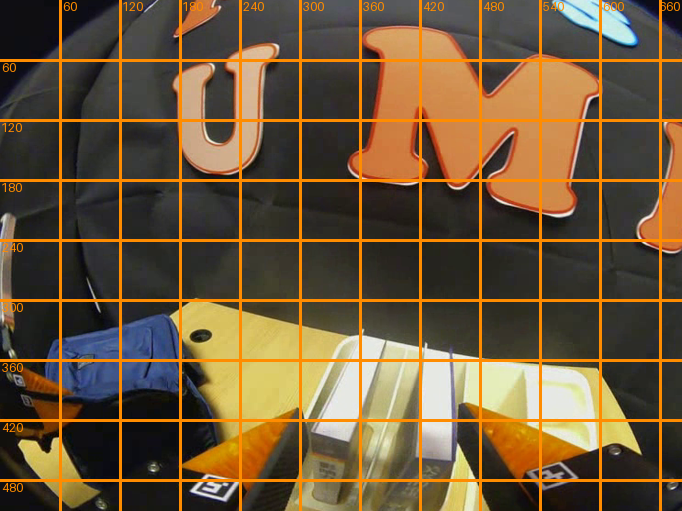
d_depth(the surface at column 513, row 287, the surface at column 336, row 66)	0.090 metres.
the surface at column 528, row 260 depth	0.419 metres.
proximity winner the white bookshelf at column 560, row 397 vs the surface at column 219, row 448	The surface at column 219, row 448.
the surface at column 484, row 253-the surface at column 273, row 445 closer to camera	The surface at column 273, row 445.
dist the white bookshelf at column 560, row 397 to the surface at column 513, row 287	0.257 metres.
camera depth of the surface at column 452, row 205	0.424 metres.
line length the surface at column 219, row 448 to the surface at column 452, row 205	0.436 metres.
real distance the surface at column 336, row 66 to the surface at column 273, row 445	0.497 metres.
